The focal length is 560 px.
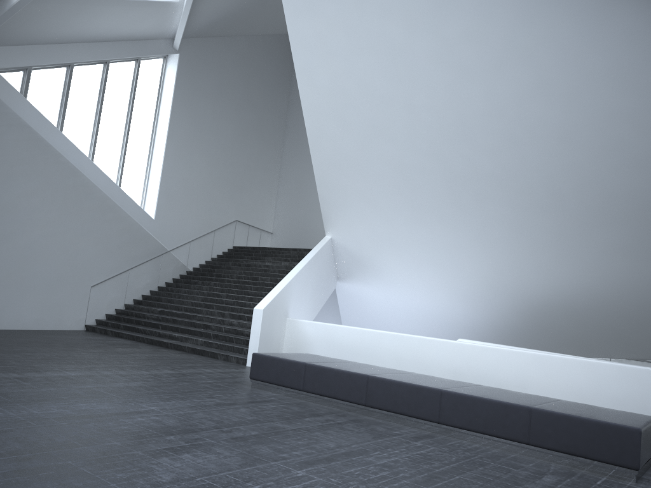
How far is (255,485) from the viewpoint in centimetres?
445

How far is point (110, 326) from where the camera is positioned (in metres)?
16.3

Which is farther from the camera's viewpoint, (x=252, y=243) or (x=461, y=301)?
(x=252, y=243)

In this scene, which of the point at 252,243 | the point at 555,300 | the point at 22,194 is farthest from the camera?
the point at 252,243

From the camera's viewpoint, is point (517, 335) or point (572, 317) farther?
point (517, 335)

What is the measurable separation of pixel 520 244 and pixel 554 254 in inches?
30.9

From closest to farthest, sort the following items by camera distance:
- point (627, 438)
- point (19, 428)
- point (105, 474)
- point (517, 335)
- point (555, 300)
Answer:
1. point (105, 474)
2. point (19, 428)
3. point (627, 438)
4. point (555, 300)
5. point (517, 335)

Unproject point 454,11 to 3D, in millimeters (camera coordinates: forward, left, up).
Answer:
(9917, -2276, 4098)

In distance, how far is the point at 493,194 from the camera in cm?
1228

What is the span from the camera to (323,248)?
17.2m

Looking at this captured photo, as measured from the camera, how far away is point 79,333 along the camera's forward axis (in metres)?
15.1

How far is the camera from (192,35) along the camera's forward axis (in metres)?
20.0

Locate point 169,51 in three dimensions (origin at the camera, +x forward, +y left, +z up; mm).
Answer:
(19048, 5273, 6519)

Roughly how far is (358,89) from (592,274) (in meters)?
6.50

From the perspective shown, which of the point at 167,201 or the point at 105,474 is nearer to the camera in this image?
the point at 105,474

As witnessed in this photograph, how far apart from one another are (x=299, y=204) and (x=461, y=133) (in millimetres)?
15030

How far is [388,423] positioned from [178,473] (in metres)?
3.75

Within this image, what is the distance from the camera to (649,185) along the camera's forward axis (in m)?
9.76

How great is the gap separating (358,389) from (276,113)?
66.7 ft

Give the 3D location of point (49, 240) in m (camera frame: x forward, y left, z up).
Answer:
(15.03, 7.35, 0.09)

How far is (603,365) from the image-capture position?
964 centimetres

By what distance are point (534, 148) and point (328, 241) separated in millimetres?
8174

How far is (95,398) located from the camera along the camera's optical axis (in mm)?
7055
